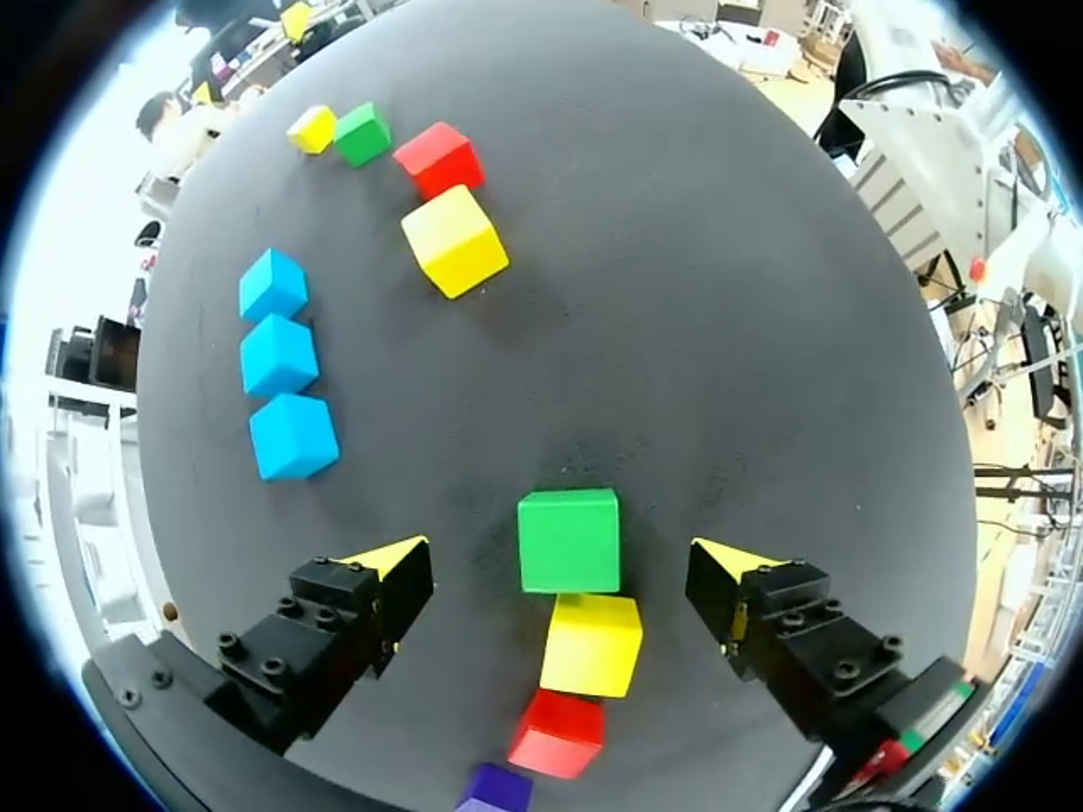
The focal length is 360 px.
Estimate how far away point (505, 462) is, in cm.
13.6
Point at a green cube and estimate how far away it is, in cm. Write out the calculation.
Position in the image: (567, 538)
Edges: (518, 542), (620, 542)
Span in pixels = 620 - 518 = 102 px
Actual span ≈ 3.1 cm
Distance from the camera = focal length × actual span / span in pixels = 360 × 3.1 / 102 = 10.9 cm
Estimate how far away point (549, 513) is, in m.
0.104
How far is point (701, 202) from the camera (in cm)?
13.9
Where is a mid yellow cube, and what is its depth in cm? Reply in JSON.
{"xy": [452, 239], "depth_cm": 11.6}
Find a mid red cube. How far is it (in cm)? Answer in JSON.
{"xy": [439, 156], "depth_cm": 12.2}
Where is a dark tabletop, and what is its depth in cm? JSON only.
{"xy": [764, 337], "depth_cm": 13.0}
